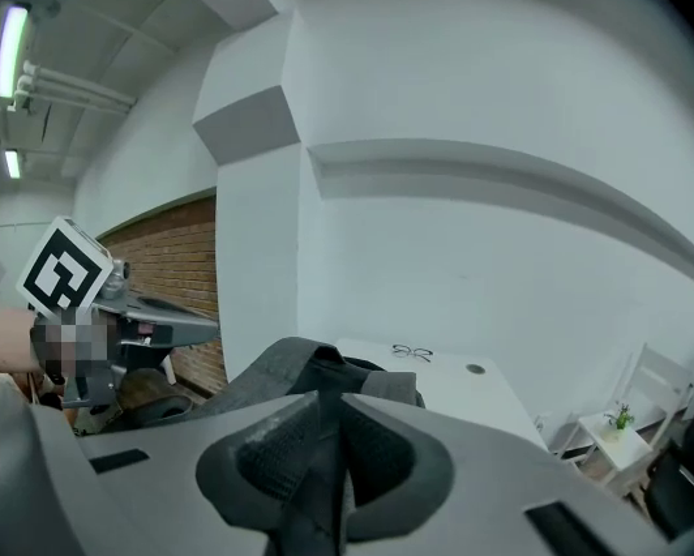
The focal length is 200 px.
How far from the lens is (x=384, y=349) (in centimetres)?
77.0

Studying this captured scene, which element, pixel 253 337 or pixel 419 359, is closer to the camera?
pixel 419 359

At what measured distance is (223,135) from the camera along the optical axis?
616 mm

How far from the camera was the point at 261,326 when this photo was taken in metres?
0.77

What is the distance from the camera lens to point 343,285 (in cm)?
84.6

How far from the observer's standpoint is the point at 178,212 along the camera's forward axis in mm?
1098

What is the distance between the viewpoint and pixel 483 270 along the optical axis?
28.02 inches

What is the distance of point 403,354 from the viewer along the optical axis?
0.72 meters

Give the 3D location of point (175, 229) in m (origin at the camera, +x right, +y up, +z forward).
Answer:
(-1.241, 0.389, 1.120)

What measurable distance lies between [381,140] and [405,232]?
351 millimetres

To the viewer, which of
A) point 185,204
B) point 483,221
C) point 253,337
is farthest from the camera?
point 185,204

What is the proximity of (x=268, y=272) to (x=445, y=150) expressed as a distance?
80.8 cm

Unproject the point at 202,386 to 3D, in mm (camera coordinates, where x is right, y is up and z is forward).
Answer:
(-1216, -920, 1259)

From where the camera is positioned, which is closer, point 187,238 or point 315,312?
point 315,312

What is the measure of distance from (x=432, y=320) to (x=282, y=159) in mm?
861

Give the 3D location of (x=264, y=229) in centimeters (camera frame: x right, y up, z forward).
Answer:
(-31.7, 19.5, 71.4)

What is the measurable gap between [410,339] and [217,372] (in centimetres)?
137.8

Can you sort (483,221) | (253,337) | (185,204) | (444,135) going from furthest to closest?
(185,204), (253,337), (483,221), (444,135)

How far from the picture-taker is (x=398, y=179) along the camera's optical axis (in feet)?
2.48

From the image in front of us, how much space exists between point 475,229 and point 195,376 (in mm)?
2144

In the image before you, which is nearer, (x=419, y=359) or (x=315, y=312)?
(x=419, y=359)

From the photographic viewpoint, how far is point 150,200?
3.208 ft

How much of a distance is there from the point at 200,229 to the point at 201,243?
0.10 metres
